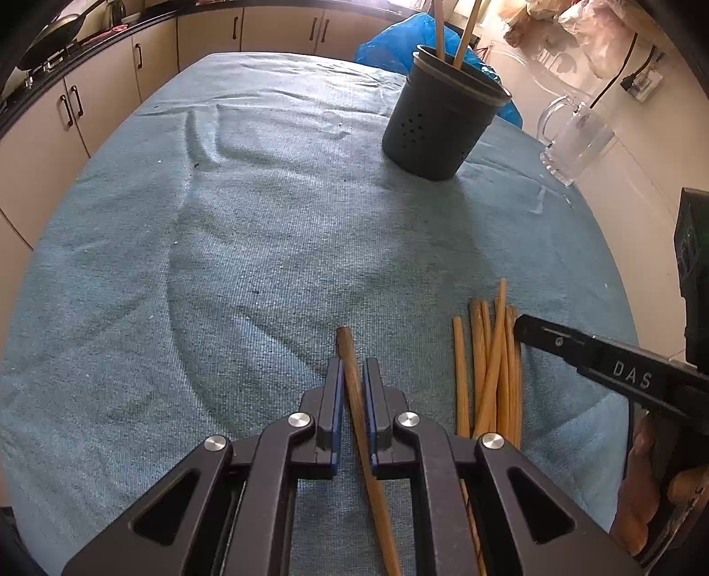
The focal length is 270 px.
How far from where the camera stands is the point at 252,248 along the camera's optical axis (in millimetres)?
143

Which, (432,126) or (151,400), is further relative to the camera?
(432,126)

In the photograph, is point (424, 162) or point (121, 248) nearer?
point (121, 248)

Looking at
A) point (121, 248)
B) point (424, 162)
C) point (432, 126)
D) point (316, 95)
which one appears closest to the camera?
point (121, 248)

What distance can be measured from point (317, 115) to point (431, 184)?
12.8 cm

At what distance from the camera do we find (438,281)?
0.548 feet

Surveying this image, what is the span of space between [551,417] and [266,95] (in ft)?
1.284

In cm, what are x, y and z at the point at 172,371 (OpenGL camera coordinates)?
(-8.6, -3.6, -10.6)

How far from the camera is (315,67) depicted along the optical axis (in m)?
0.280

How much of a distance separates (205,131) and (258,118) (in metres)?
0.050

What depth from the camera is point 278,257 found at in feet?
0.477

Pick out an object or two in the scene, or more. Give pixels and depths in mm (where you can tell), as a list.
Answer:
- dark perforated holder (438, 129): 167 mm
- clear glass mug (571, 142)
- single wooden chopstick (344, 341): 133 mm
- teal cloth (221, 221): 145 mm

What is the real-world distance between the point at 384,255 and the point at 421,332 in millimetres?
51

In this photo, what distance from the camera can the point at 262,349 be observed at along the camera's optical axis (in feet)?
0.403

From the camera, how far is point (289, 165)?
0.586ft

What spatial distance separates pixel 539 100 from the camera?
1.687 ft

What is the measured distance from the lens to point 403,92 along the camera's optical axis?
0.548ft

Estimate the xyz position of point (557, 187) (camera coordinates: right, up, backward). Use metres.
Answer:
(0.323, 0.173, -0.313)
